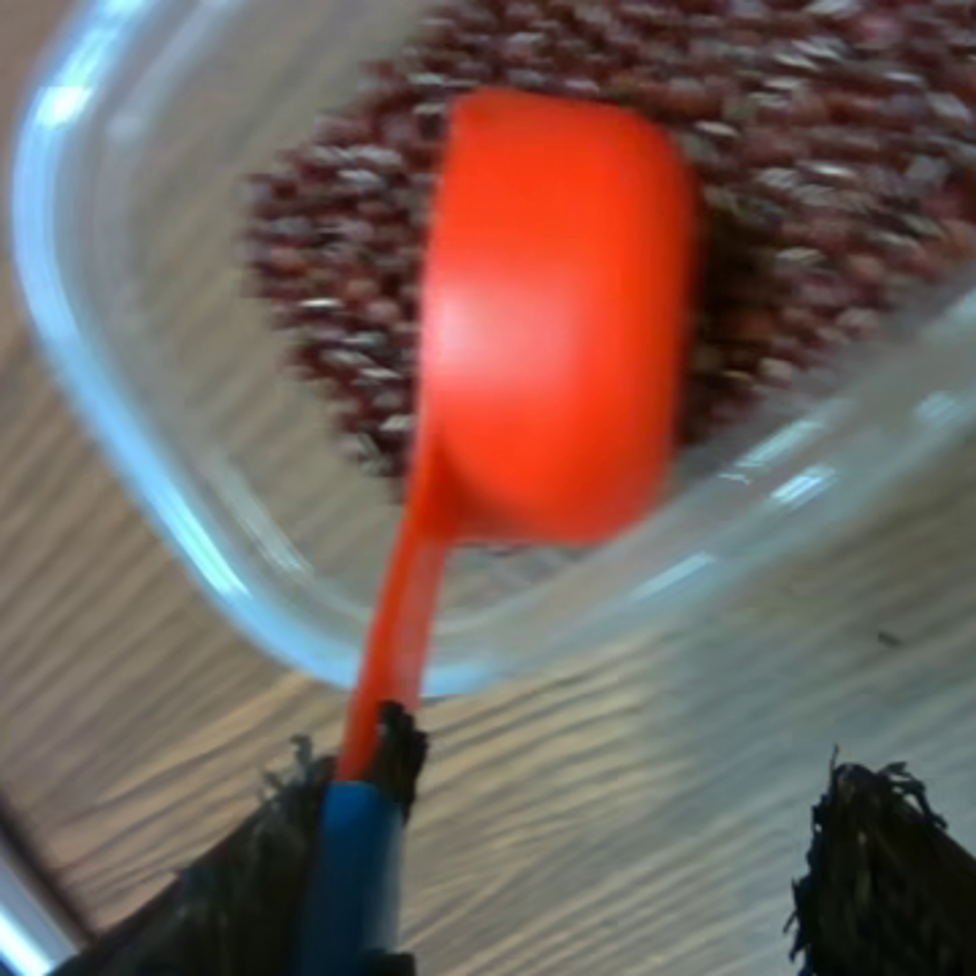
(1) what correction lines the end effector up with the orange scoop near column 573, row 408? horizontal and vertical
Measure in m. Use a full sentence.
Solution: The lateral and vertical move bringing the gripper in line with the orange scoop near column 573, row 408 is 0.005 m to the left and 0.032 m up.
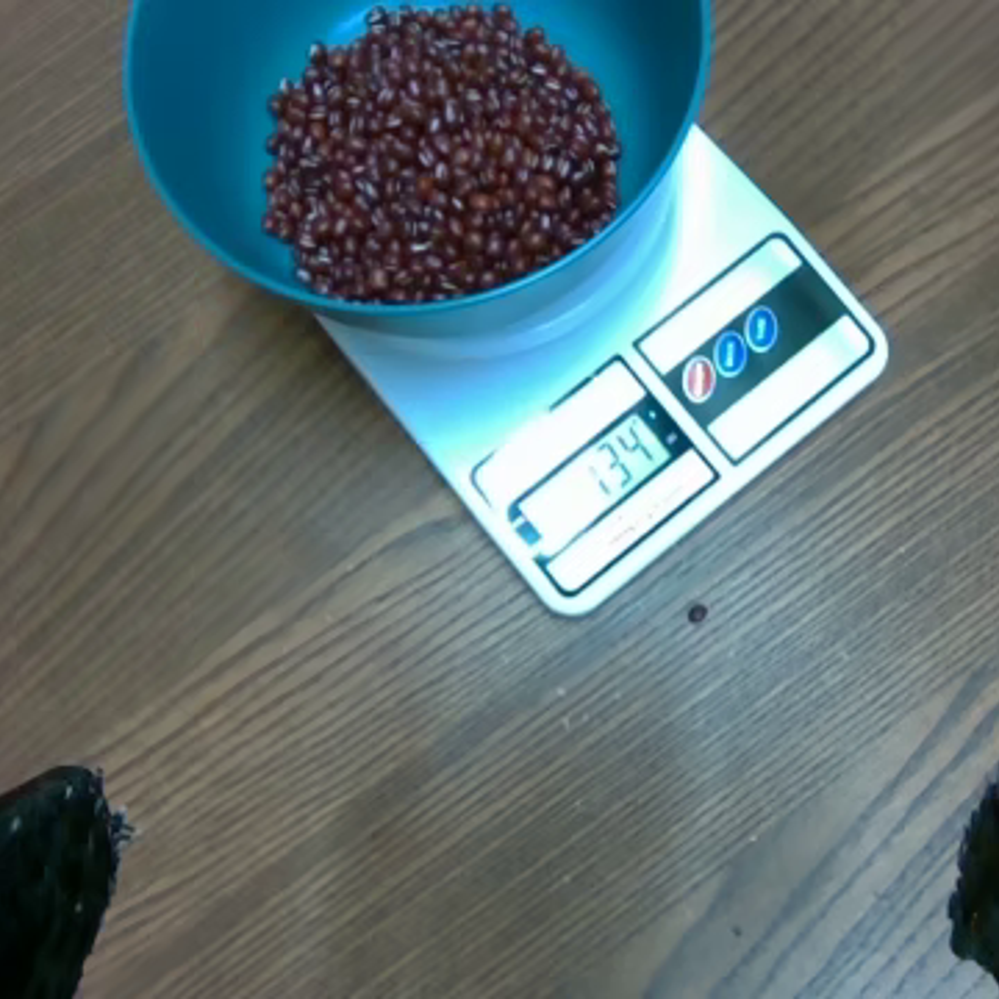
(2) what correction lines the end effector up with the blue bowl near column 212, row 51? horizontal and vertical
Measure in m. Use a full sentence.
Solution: The lateral and vertical move bringing the gripper in line with the blue bowl near column 212, row 51 is 0.107 m to the left and 0.076 m up.
